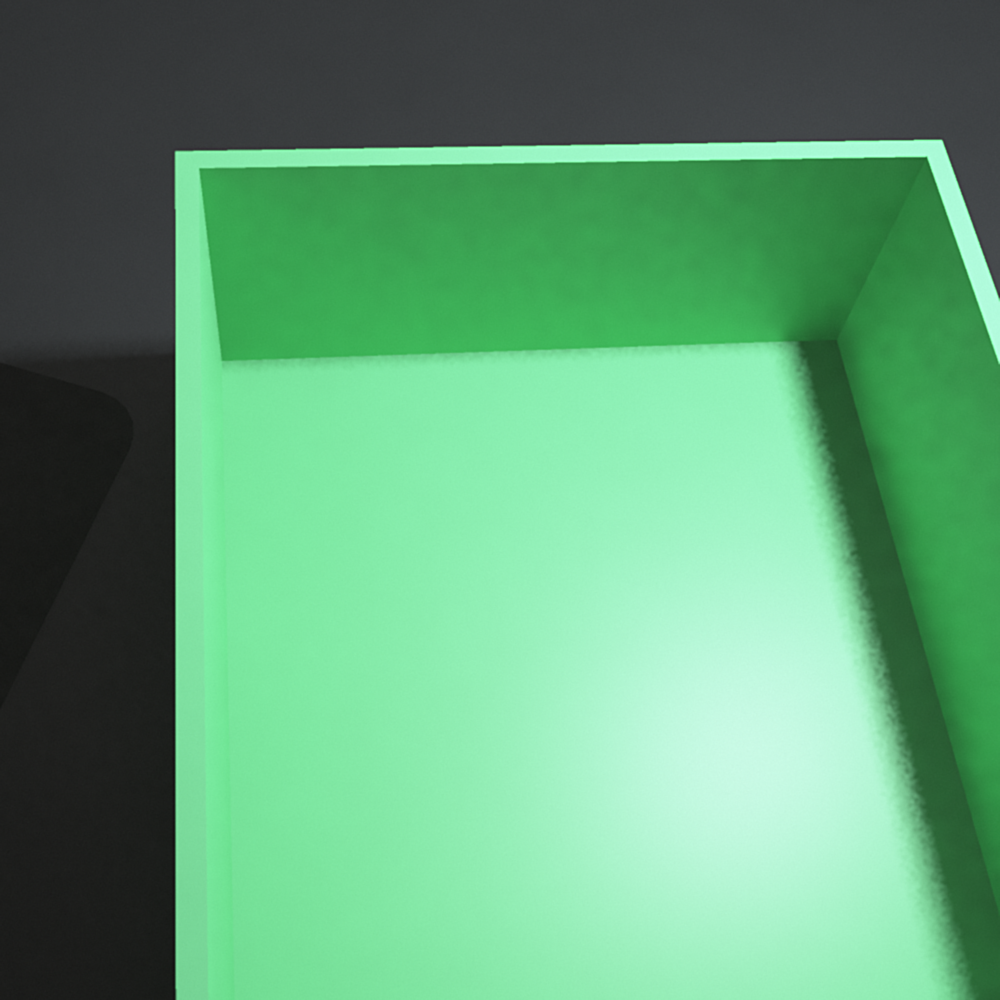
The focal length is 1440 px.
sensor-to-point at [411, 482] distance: 435 mm
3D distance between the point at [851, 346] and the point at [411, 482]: 151 mm
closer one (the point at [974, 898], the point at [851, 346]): The point at [974, 898]
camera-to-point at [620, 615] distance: 419 mm
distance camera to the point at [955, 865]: 390 mm
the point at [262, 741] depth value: 389 mm
